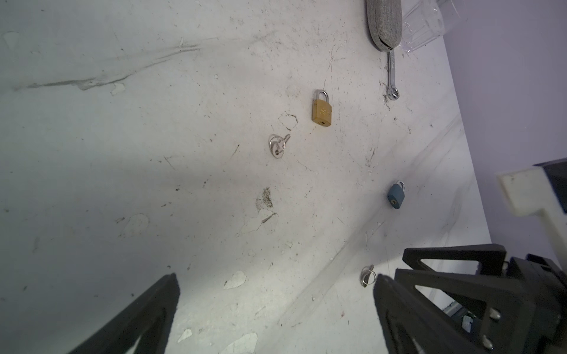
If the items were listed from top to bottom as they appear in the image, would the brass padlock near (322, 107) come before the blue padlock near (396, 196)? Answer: yes
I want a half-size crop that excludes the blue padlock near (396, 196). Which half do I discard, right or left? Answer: right
